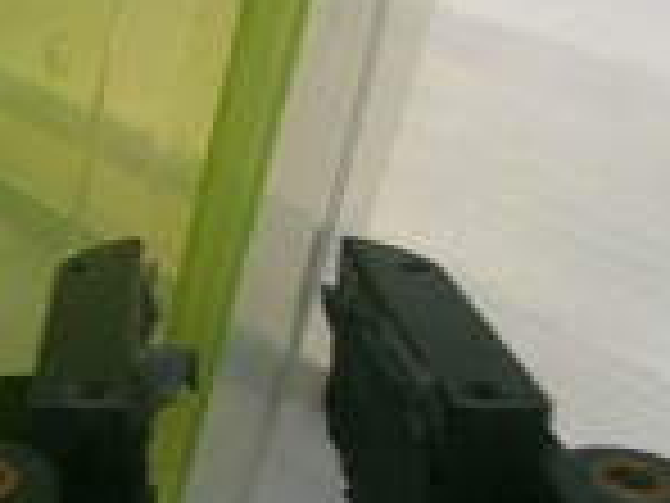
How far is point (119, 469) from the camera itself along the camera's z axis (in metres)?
0.07

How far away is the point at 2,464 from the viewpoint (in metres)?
0.06

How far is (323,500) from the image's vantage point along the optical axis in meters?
0.34

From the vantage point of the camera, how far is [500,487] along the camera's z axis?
0.236 feet

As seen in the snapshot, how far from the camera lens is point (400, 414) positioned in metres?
0.08
